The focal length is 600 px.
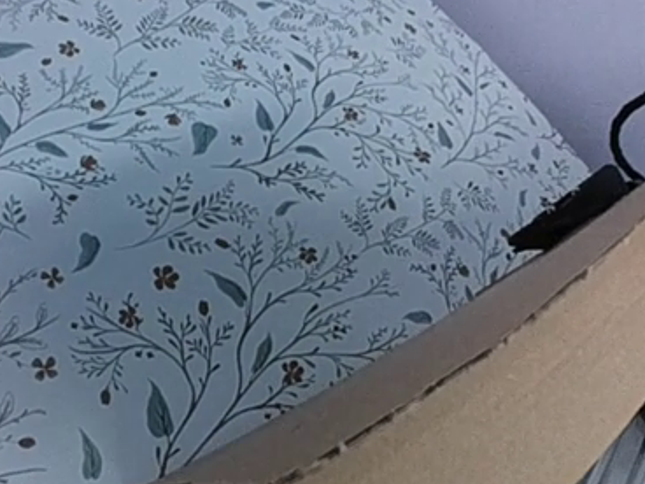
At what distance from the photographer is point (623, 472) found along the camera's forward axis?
1.491 ft

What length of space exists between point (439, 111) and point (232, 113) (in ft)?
0.775

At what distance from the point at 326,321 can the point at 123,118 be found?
19.9 cm

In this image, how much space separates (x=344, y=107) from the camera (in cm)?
51.7

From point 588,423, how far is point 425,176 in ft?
1.185

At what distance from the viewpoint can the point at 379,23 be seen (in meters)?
0.629

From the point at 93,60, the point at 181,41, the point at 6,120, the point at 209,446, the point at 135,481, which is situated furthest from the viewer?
the point at 181,41

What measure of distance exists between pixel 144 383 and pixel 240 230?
12.7cm

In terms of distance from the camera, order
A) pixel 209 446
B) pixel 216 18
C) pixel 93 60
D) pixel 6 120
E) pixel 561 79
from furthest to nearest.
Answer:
1. pixel 561 79
2. pixel 216 18
3. pixel 93 60
4. pixel 6 120
5. pixel 209 446

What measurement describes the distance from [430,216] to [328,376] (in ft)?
0.604

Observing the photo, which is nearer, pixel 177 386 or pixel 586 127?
pixel 177 386

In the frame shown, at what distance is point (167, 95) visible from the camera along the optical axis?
42.7 cm

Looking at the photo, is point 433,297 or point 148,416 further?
point 433,297

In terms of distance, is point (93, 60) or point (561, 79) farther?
point (561, 79)

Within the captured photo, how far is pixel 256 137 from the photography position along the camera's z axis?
447mm

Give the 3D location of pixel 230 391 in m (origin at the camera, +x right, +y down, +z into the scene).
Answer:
(-0.052, 0.086, 0.332)

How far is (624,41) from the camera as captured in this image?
65.2 centimetres

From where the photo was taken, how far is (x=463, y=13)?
0.777 meters

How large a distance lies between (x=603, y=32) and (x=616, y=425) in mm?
630

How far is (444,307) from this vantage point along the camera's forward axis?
44.8 centimetres

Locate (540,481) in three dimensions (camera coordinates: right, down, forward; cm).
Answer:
(6.7, 7.1, 16.2)

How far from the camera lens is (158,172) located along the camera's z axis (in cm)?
38.7

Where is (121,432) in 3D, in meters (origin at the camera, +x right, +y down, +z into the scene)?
(-0.103, 0.100, 0.290)
